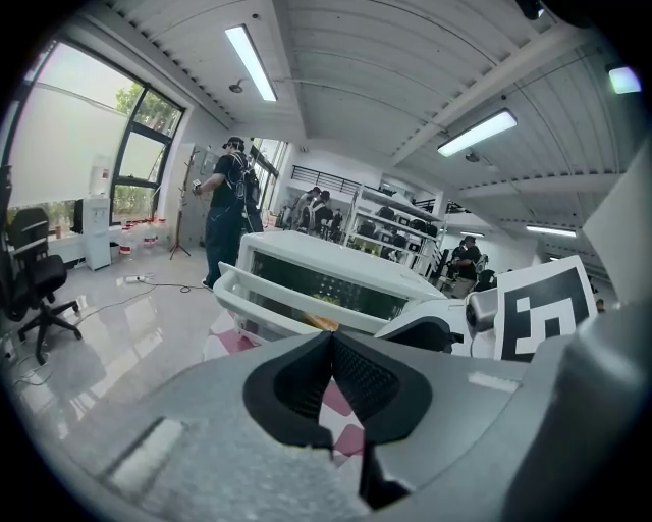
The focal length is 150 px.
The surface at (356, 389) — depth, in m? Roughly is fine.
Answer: ~0.07 m
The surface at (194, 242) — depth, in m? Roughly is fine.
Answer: ~2.36 m
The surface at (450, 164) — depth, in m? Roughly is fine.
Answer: ~2.25 m
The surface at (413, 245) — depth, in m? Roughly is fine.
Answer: ~3.04 m
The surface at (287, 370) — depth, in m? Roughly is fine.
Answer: ~0.06 m
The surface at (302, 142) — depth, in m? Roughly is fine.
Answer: ~2.78 m
